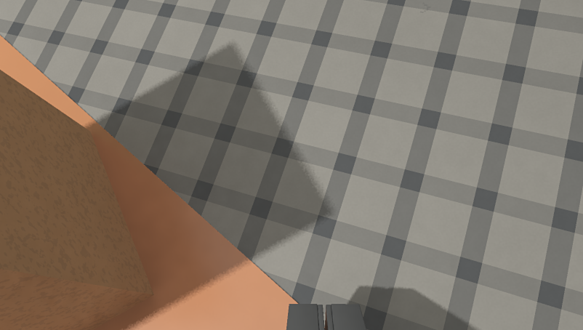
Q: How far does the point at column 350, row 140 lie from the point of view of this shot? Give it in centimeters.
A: It's roughly 17.9 cm from the lens.
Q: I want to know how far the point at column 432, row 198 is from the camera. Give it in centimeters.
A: Somewhere near 16.6 cm.
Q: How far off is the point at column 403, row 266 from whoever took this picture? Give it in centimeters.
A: Around 16.0 cm.
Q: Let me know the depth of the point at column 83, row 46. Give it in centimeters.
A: Roughly 21.8 cm from the viewpoint.
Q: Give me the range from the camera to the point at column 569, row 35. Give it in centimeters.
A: Looks like 17.6 cm.
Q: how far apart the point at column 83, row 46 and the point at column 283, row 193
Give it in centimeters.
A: About 12.1 cm.
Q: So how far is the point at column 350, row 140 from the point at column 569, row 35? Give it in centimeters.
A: Roughly 8.9 cm.
